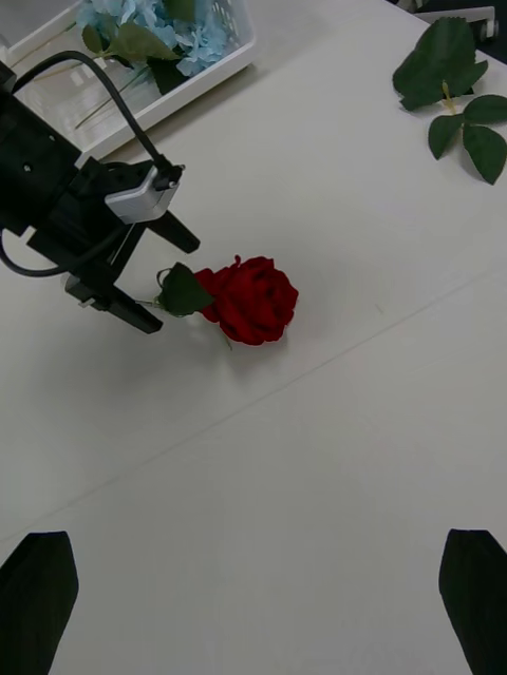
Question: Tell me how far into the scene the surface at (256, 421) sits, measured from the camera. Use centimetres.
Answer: 35.6 centimeters

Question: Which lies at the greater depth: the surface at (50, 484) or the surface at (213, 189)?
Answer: the surface at (213, 189)

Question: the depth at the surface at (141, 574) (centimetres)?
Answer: 33.1 centimeters

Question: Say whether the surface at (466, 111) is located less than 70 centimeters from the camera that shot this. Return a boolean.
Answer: true

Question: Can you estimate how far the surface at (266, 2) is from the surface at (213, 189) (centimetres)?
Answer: 42.3 centimeters

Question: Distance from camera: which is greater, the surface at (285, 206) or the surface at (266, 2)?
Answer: the surface at (266, 2)

